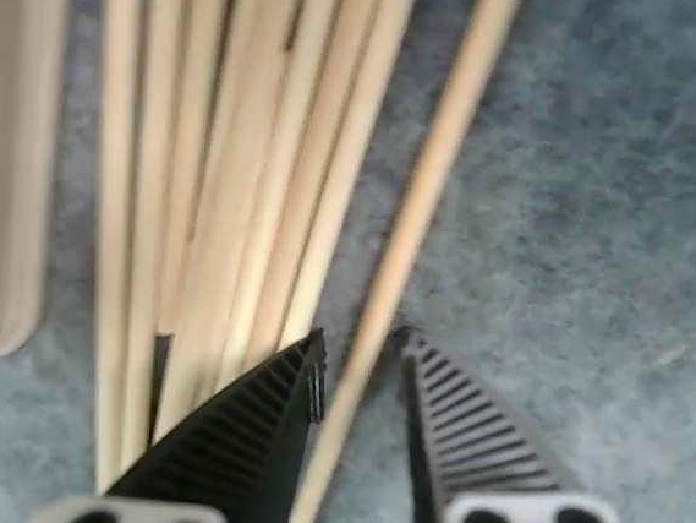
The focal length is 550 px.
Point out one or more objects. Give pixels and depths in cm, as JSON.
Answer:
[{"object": "grey tabletop", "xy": [595, 212], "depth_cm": 10.4}]

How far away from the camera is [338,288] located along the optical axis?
0.374 ft

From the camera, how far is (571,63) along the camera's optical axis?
0.309ft

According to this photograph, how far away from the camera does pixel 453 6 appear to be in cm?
9.2

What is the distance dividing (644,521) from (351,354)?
84mm

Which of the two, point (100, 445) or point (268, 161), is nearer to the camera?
point (268, 161)

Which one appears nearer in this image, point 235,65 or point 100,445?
point 235,65

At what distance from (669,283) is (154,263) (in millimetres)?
102

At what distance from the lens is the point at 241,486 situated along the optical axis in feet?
0.277

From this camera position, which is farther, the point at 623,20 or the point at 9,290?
the point at 9,290

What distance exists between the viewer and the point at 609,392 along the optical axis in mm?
120

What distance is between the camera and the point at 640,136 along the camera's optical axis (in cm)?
9.8

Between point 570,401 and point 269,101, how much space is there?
8.9 centimetres

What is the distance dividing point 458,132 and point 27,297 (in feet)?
0.310

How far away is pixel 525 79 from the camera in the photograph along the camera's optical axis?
9.6 cm

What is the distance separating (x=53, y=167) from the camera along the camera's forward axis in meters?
0.107

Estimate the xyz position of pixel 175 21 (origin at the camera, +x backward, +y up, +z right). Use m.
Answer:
(-0.094, 0.041, -0.029)

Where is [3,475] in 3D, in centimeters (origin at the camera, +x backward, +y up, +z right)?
(-13.9, -5.4, -8.6)
